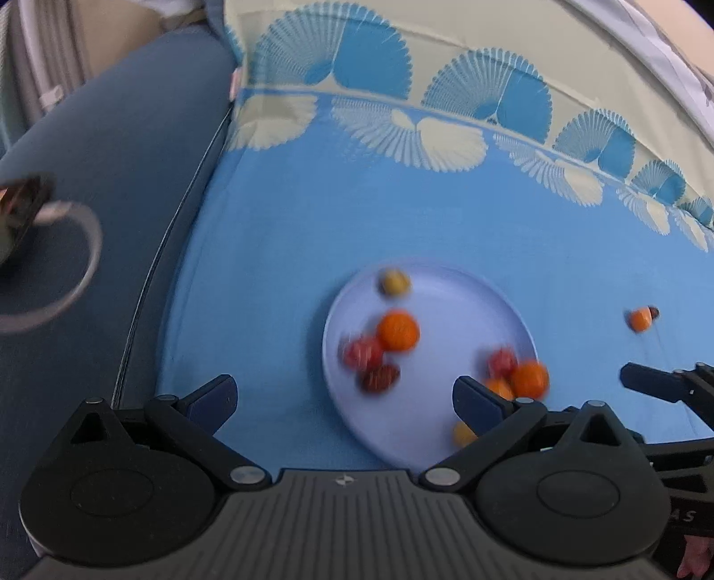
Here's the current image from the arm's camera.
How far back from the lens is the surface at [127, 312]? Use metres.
Roughly 0.210 metres.
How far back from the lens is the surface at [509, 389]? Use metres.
Roughly 0.244 metres.
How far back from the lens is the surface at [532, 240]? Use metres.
Roughly 0.399 metres.
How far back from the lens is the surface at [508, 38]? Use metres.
Roughly 0.394 metres.
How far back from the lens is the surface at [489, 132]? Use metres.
Roughly 0.527 metres.
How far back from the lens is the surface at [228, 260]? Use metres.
Roughly 0.309 metres.
